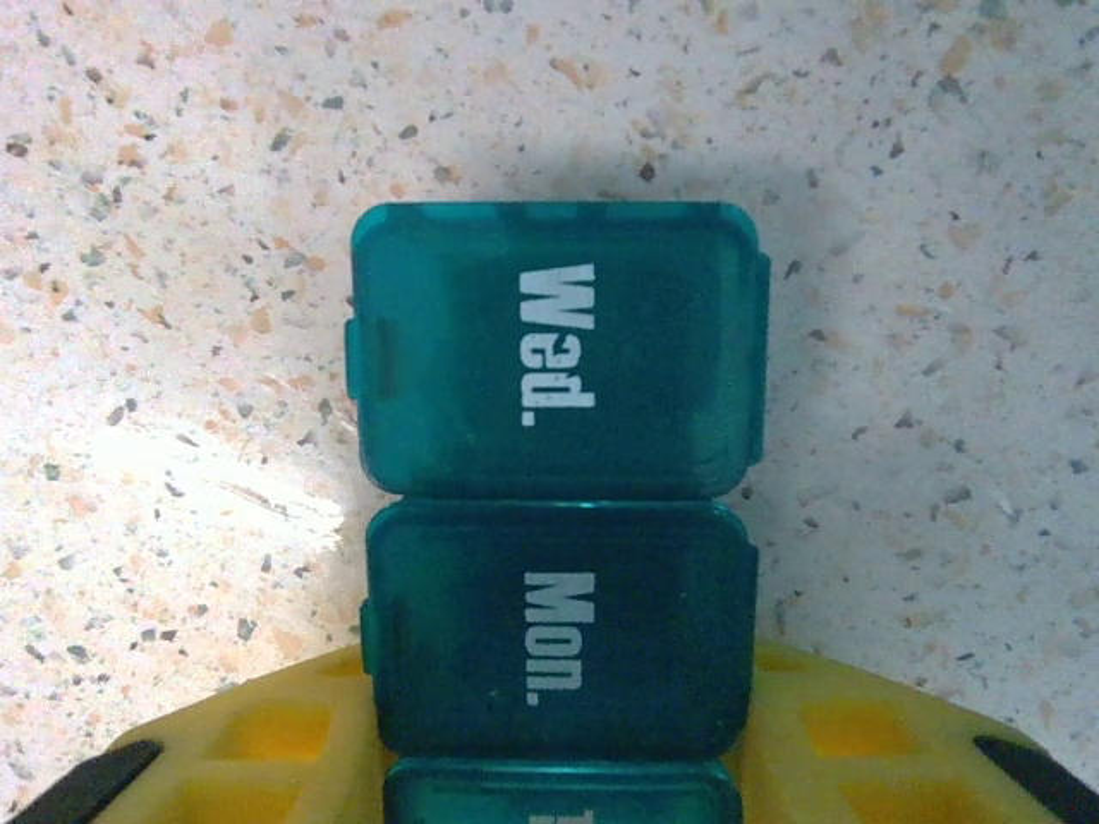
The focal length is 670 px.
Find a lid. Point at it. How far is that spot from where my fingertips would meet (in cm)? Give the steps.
Where the fingertips would meet: at (561, 668), depth ≈ 9.3 cm
Lid: at (546, 351), depth ≈ 6.7 cm
Forward = object depth - fingertip depth = 6.7 - 9.3 = -2.6 cm
Right of the fingertips ≈ -0.2 cm
Down from the fingertips ≈ -4.1 cm
Distance = √(forward² + right² + down²) = √((-2.6)² + (-0.2)² + (-4.1)²) = 4.9 cm
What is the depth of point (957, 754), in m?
0.06
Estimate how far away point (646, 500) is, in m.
0.07
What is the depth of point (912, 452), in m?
0.09
